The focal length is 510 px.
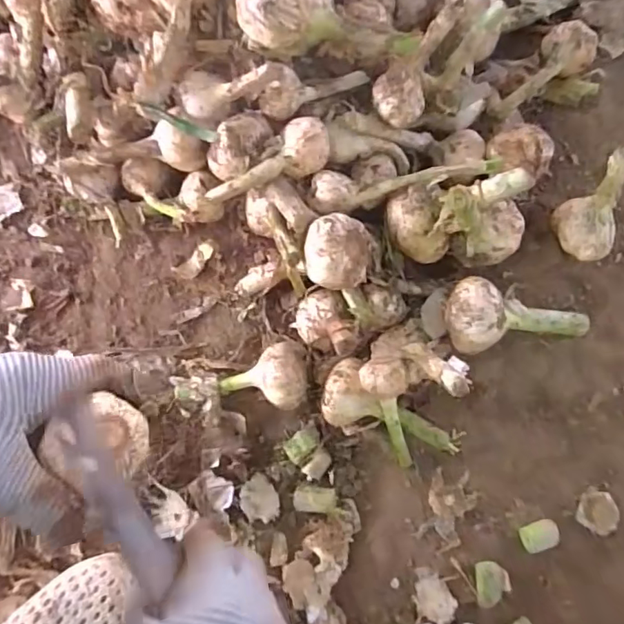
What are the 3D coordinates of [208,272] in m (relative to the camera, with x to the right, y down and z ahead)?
(-0.092, -0.036, 0.457)

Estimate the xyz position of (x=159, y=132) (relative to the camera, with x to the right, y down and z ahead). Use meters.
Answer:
(-0.126, -0.148, 0.421)

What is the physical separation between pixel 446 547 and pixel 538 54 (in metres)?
0.454

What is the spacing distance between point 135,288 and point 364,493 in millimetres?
265

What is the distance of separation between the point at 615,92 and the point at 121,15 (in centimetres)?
45.3

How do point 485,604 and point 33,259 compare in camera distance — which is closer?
point 485,604

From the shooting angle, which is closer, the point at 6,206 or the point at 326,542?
the point at 326,542

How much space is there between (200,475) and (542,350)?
30.0 centimetres

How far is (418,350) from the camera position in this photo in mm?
378

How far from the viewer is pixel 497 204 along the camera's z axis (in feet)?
1.315

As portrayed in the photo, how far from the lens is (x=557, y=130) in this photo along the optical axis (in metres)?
0.473

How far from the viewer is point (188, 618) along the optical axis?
24.9cm

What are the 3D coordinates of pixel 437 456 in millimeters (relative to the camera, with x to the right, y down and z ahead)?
(101, 116, 409)

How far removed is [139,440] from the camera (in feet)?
0.957

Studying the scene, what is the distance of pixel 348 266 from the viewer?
37.2 centimetres

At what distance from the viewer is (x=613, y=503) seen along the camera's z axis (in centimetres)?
39.8

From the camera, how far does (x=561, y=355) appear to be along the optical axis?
1.385ft

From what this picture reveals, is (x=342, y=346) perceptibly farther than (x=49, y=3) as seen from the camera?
No

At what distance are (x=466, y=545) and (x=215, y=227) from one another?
0.339 meters

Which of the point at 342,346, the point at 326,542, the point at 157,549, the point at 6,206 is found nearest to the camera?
the point at 157,549

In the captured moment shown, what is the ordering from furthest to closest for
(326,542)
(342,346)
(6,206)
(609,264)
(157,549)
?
(6,206), (609,264), (326,542), (342,346), (157,549)

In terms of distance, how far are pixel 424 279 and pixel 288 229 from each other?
0.133 m

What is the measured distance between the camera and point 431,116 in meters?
0.424
